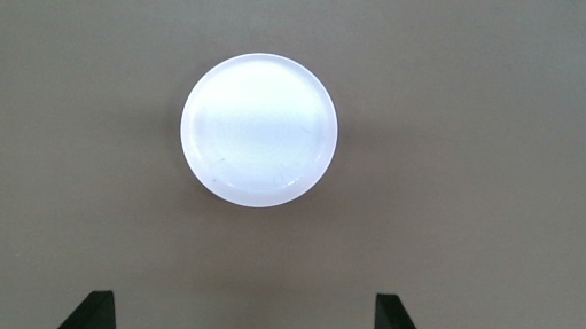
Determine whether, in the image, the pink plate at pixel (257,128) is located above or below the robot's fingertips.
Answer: above
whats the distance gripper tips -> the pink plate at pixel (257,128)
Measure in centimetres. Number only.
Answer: 38.3
